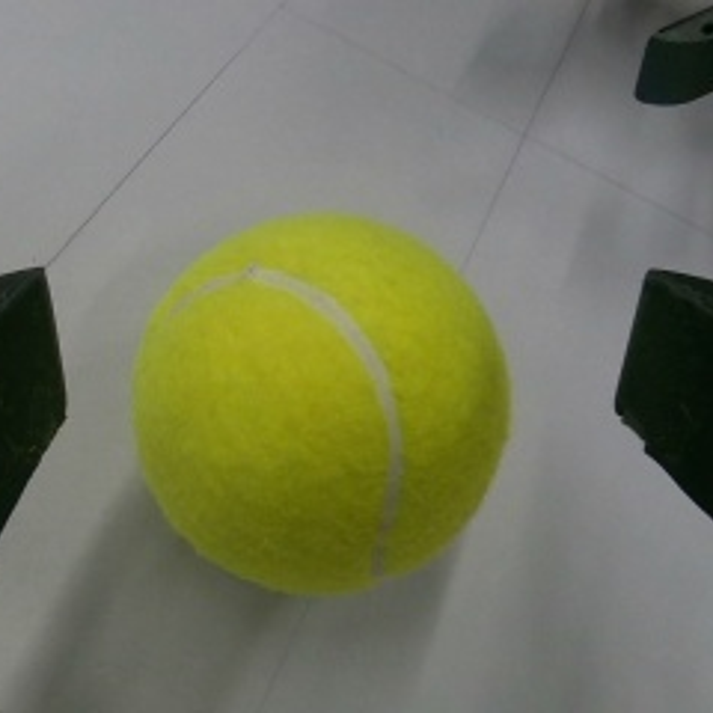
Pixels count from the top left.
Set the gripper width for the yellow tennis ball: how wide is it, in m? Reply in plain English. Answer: Approximately 0.059 meters.
